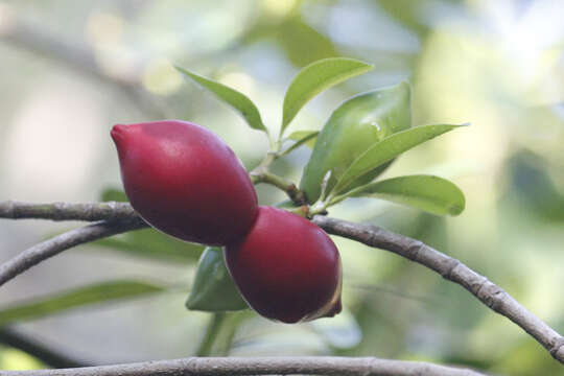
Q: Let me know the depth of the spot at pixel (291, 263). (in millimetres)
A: 319 millimetres
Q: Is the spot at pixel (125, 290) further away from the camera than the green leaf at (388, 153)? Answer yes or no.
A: yes
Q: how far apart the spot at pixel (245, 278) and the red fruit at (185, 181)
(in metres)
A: 0.038 metres
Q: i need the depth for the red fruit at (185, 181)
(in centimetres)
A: 30.9 centimetres
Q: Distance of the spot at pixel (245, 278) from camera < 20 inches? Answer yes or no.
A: yes
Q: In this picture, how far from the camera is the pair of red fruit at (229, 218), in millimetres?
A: 316 millimetres
